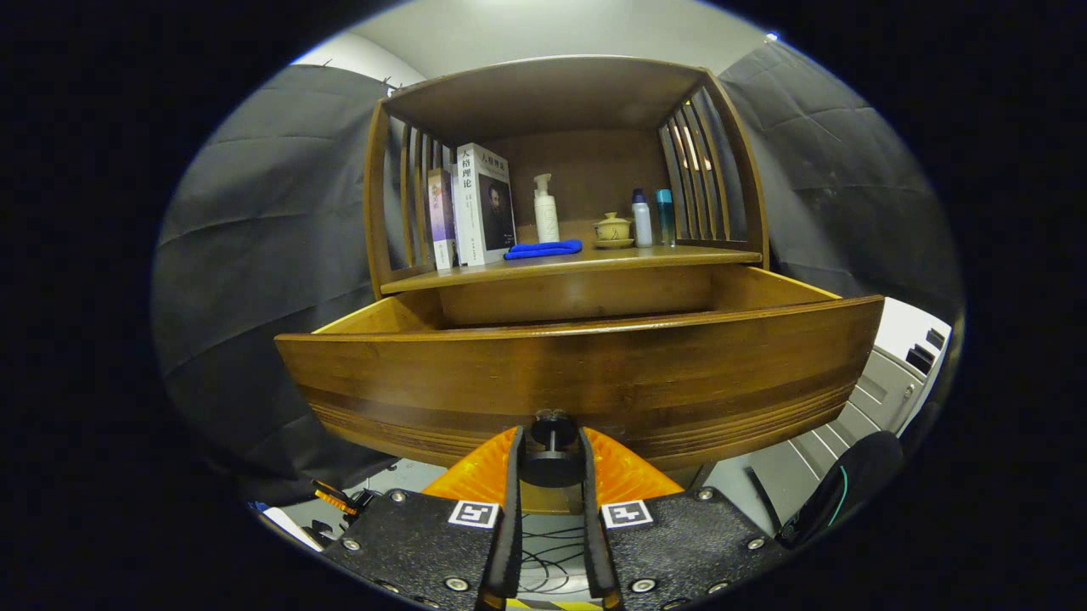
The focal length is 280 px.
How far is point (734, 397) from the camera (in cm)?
13.5
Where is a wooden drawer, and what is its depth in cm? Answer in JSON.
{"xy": [577, 378], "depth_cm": 13.8}
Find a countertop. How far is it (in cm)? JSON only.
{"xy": [586, 259], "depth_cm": 33.4}
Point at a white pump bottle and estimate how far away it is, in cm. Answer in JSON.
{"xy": [545, 208], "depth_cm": 50.3}
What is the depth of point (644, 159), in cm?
52.9
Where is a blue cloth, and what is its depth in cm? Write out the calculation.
Position in the image: (543, 249)
Edges: (506, 252), (582, 245)
Size in the image = √((582 − 506)² + (252 − 245)²) = 76 px
True size ≈ 13.9 cm
Distance from the camera = focal length × true size ÷ size in the image = 280 × 13.9 ÷ 76 = 51.2 cm
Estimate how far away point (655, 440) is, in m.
0.148
